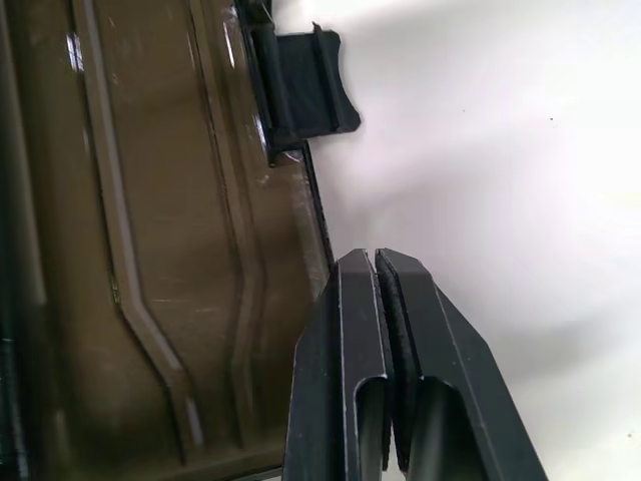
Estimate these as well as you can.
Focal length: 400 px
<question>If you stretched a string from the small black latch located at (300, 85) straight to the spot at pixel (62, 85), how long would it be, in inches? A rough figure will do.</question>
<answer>3 inches.</answer>
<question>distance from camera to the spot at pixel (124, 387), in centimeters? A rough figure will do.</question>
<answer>9 centimeters.</answer>
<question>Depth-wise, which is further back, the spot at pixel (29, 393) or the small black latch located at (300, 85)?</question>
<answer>The small black latch located at (300, 85).</answer>
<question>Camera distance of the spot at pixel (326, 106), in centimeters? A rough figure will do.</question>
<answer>12 centimeters.</answer>
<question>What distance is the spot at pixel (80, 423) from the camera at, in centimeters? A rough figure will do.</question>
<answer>9 centimeters.</answer>
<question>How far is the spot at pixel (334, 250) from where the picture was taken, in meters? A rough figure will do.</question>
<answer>0.11 meters.</answer>
